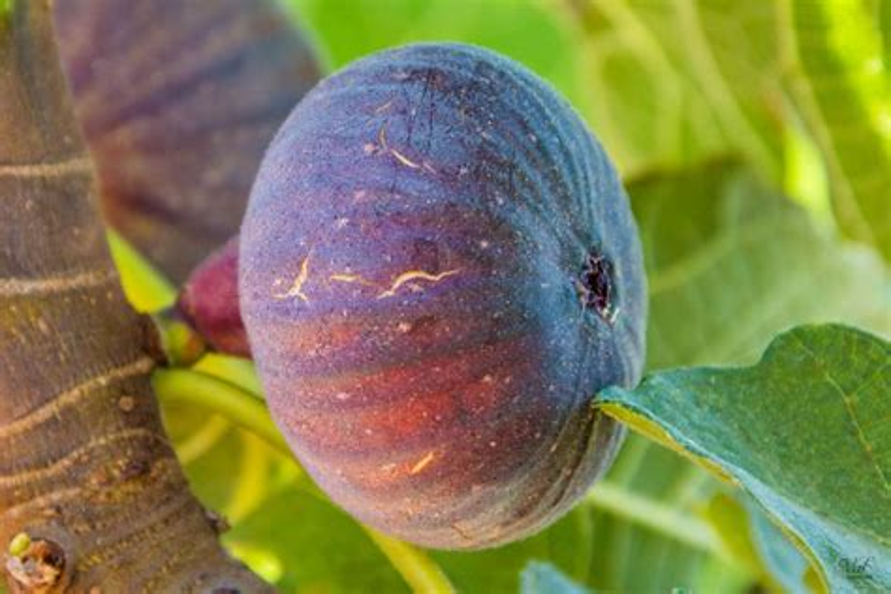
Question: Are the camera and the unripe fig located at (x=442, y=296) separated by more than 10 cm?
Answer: yes

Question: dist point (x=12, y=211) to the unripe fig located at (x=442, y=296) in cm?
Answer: 4.8 cm

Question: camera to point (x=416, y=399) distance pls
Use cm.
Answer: 22.1 cm

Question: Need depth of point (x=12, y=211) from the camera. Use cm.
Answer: 23.9 cm

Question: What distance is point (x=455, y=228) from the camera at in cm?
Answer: 22.2 cm

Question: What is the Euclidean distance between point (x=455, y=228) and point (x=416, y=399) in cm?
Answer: 1.7 cm

